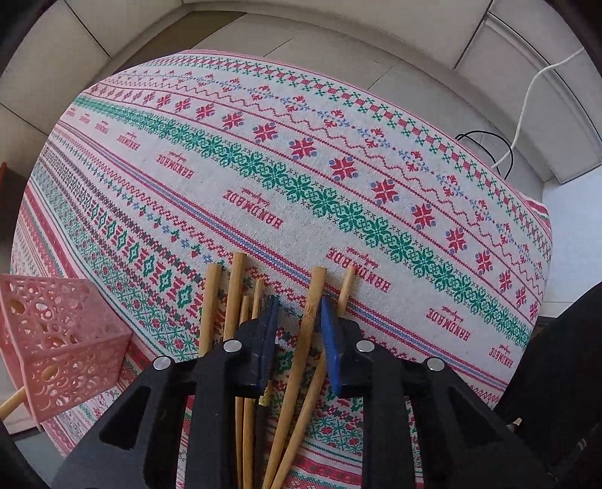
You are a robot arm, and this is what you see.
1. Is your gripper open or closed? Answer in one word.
Open
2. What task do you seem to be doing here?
I seem to be picking up thin wooden sticks from a table.
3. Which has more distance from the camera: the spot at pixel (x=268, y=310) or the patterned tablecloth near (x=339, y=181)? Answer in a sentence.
That would be the patterned tablecloth near (x=339, y=181).
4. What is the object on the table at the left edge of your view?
It is a pink container with a lacy cut-out pattern on its sides.
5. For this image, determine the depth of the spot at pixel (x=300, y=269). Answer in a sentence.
That's 12.9 centimeters.
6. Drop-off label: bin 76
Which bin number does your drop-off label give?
Bin 76
